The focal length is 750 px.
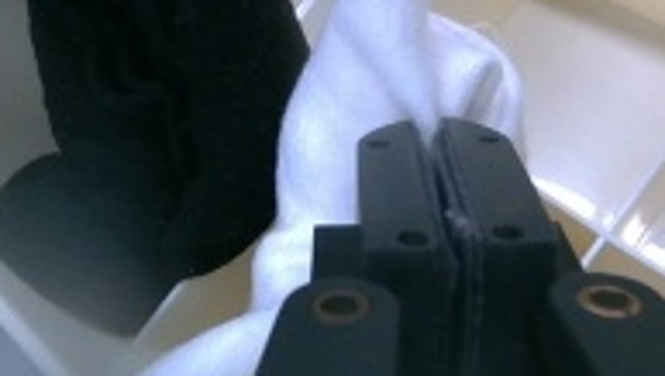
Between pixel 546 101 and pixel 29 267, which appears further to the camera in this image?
pixel 546 101

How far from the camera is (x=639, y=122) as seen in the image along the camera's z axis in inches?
6.69

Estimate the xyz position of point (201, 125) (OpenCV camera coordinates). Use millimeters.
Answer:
(-22, -11, 129)

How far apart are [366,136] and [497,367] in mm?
34

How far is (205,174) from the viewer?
13.4 centimetres

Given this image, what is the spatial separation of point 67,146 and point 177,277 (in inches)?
1.55

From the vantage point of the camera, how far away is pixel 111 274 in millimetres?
137

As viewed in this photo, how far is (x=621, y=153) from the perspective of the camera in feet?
0.555

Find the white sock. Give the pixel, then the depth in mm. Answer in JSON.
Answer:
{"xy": [380, 53], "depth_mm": 100}

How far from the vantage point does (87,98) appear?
13.7cm

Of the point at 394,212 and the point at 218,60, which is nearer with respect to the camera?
the point at 394,212

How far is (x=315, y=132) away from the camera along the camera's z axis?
0.325 ft

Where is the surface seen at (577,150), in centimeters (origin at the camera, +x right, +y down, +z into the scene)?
(5.7, -0.9, 17.3)

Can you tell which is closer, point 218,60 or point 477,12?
point 218,60

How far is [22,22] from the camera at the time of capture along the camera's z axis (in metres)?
0.151

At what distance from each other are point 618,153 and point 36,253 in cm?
12.4

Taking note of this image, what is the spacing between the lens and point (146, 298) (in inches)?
5.51

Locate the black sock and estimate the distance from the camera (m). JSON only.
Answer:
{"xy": [156, 39], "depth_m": 0.131}
